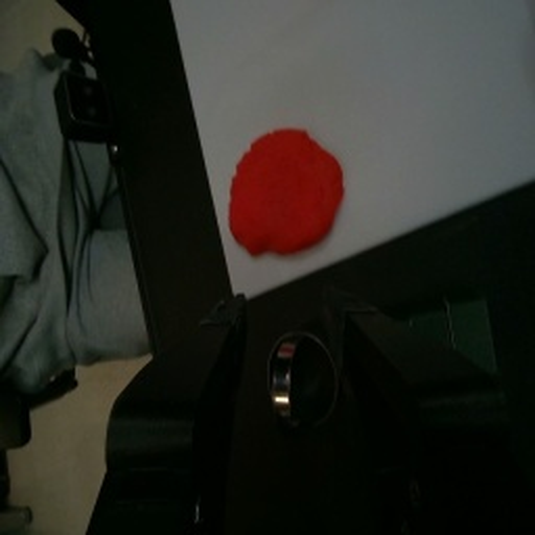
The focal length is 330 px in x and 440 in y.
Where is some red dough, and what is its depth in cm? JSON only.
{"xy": [287, 193], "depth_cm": 26.2}
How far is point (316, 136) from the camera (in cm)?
26.5
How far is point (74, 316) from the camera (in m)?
0.580
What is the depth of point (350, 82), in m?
0.254
